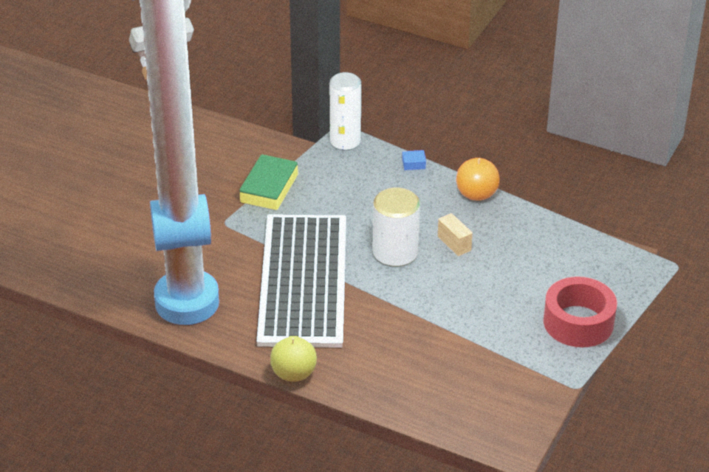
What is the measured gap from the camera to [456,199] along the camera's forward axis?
9.242 feet

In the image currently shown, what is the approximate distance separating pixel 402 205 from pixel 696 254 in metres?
1.43

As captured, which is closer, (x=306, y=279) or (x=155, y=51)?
(x=155, y=51)

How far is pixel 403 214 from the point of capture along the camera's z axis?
2.62 metres

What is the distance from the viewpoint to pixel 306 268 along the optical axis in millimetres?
2657

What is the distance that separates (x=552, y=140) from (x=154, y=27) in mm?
2086

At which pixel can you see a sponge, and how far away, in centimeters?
[269,182], 280.4 centimeters

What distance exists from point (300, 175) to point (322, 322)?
38.9 cm

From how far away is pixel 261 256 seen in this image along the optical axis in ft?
8.88

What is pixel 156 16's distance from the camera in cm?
224.1

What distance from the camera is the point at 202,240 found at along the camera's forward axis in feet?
8.17

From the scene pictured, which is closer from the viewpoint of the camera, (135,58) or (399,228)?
(399,228)

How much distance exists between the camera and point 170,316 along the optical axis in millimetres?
2572

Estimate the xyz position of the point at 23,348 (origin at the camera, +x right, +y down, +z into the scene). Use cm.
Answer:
(-72.0, 24.5, 361.8)

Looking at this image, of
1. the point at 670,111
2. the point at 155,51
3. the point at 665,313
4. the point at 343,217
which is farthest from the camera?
the point at 670,111

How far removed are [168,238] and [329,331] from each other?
0.29 meters

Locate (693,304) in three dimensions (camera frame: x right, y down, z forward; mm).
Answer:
(760, 155, 3732)

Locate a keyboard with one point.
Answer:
(303,280)

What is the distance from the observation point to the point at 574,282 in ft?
8.49
